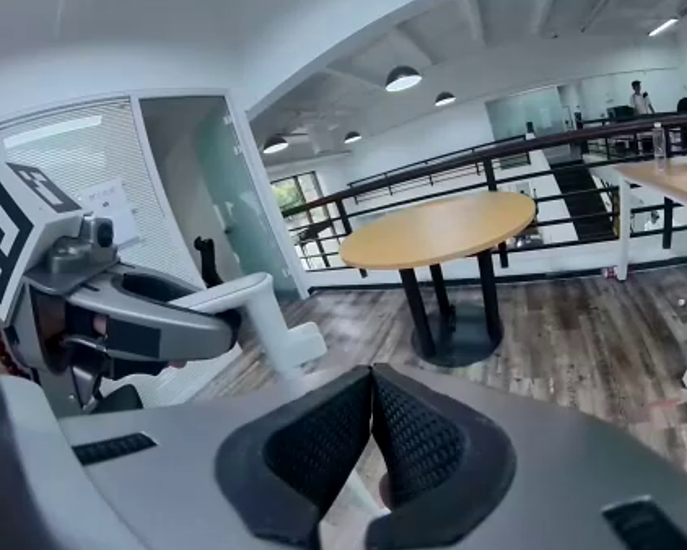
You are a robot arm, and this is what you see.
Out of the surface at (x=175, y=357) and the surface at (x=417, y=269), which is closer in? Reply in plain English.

Going with the surface at (x=175, y=357).

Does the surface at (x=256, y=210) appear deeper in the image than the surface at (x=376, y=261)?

yes

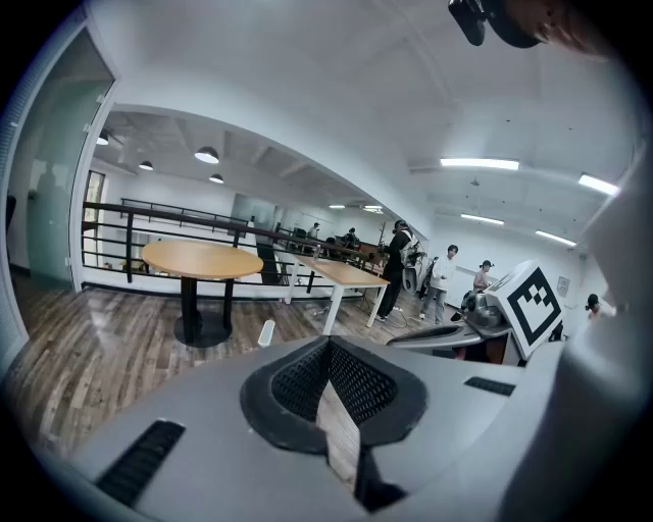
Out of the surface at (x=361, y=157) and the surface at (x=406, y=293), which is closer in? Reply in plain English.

Going with the surface at (x=361, y=157).

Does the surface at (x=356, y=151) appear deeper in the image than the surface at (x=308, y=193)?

no

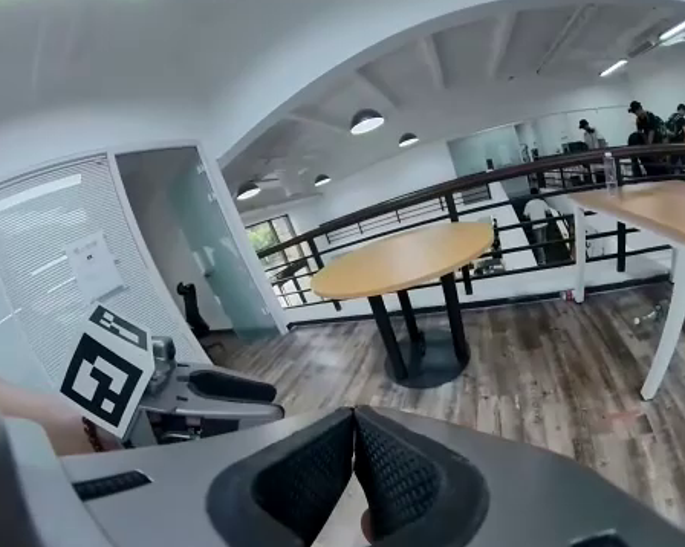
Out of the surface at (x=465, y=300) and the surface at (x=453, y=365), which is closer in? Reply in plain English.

Going with the surface at (x=453, y=365).

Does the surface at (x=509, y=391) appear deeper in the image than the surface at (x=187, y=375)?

yes

